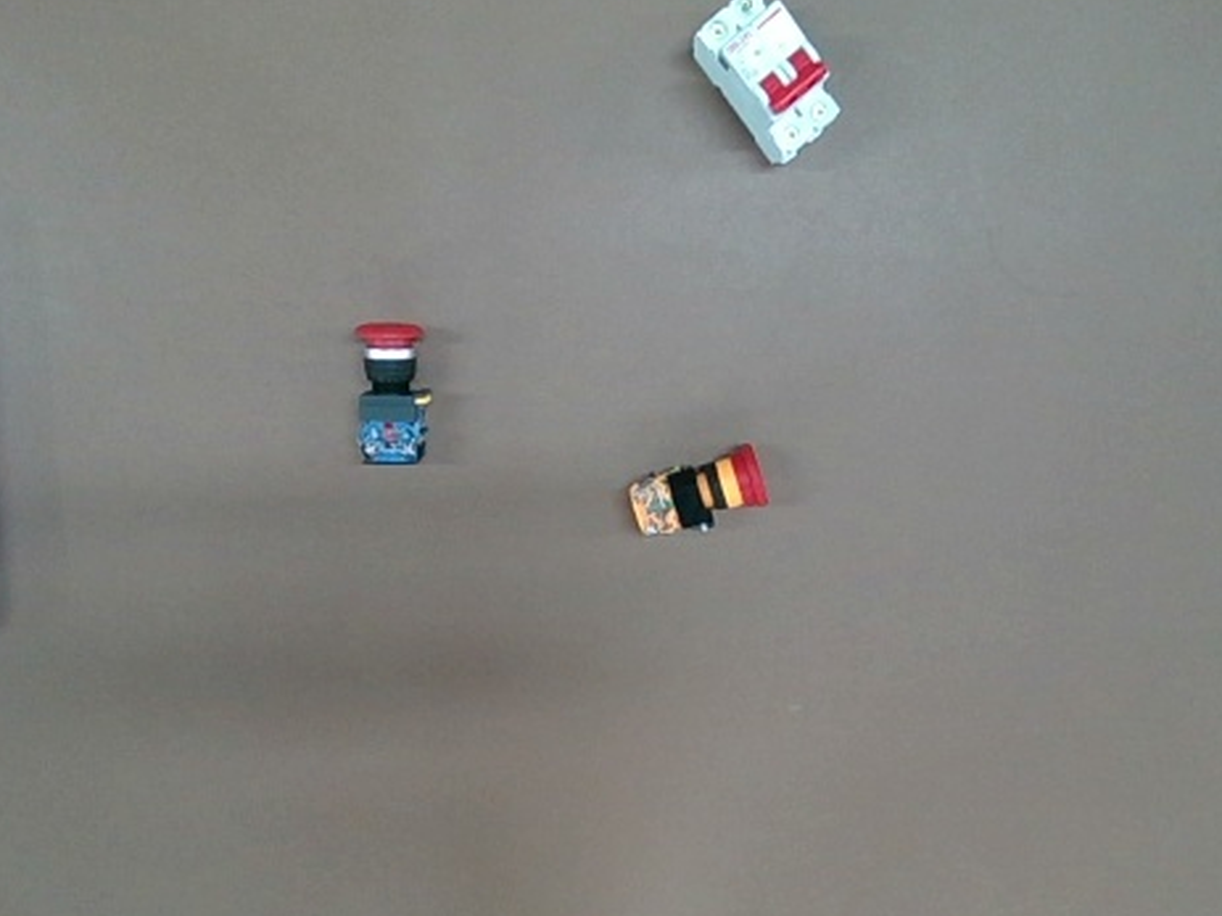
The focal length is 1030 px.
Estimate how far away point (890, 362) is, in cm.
59.7
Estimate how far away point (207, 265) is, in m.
0.59
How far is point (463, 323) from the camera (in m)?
0.59
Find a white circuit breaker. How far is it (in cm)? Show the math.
Location: (756, 51)
Opposite edges: (721, 8), (816, 136)
Size in pixels = √((816 - 721)² + (136 - 8)²) = 159 px
Physical size ≈ 7.8 cm
Distance from the camera = focal length · physical size / size in pixels = 1030 · 7.8 / 159 = 50.5 cm
